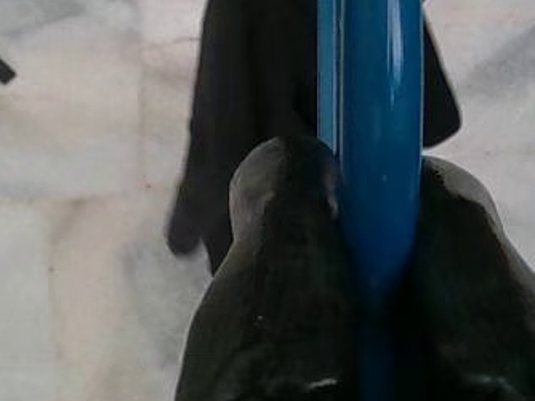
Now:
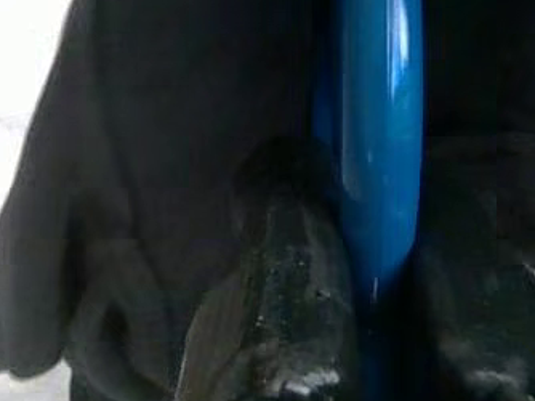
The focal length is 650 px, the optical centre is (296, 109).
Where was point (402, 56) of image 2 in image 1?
moved
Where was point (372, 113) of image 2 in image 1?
moved
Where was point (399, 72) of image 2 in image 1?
moved
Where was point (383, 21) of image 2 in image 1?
moved
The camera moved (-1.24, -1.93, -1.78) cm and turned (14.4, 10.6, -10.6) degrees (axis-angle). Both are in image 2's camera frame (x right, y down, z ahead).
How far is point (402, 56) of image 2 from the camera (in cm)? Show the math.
Match in image 1: it moved, so can't triangulate
Depth ≈ 6.9 cm
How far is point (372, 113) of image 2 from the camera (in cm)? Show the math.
Match in image 1: it moved, so can't triangulate
Depth ≈ 6.9 cm
